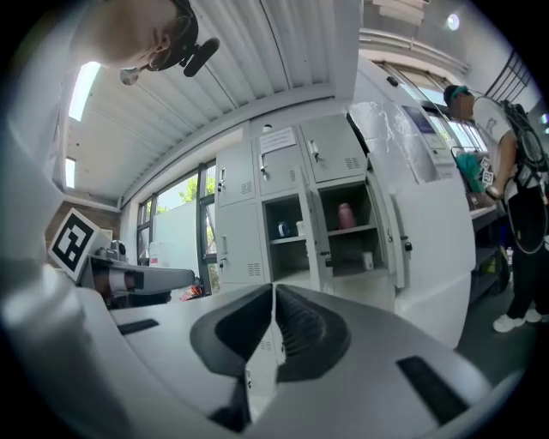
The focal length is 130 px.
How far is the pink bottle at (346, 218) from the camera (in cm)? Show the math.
True size ≈ 12.9 cm
Endpoints: (343, 203), (348, 228)
Size in the image = √((348 − 343)² + (228 − 203)²) = 25 px
Distance from the camera = focal length × true size ÷ size in the image = 130 × 12.9 ÷ 25 = 67.1 cm
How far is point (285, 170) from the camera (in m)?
0.664
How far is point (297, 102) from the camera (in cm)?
125.4
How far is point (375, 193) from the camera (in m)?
0.405
